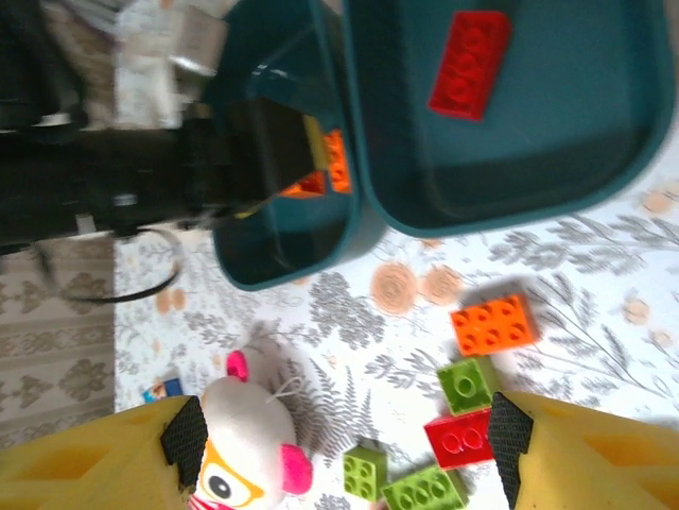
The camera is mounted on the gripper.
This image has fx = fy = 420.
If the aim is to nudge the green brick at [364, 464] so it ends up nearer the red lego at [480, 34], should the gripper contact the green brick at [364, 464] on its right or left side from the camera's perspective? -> left
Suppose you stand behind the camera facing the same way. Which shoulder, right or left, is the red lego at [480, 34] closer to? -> right
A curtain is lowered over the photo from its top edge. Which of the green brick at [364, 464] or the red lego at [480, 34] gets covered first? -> the red lego
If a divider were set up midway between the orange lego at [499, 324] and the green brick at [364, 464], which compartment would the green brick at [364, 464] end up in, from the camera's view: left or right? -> left
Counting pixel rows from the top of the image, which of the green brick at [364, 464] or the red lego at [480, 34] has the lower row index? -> the red lego
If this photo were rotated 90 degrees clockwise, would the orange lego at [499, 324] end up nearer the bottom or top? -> bottom
